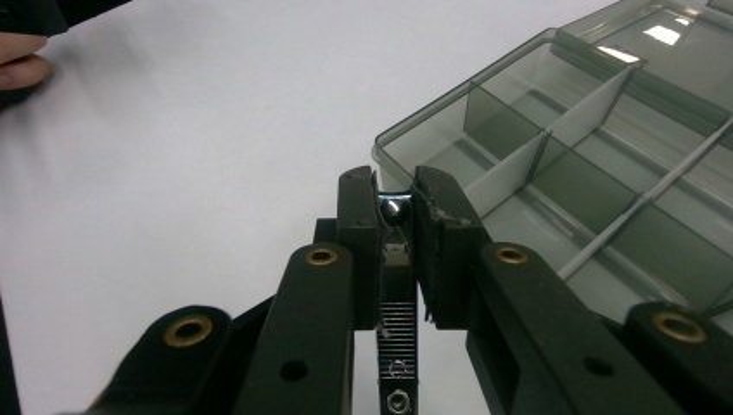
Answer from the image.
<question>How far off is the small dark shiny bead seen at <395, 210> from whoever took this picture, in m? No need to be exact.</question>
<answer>roughly 0.10 m</answer>
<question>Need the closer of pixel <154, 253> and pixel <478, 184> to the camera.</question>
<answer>pixel <478, 184></answer>
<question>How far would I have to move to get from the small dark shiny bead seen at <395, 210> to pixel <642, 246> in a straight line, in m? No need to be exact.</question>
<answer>roughly 0.13 m</answer>
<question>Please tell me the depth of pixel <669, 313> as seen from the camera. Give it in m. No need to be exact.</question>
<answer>roughly 0.06 m</answer>
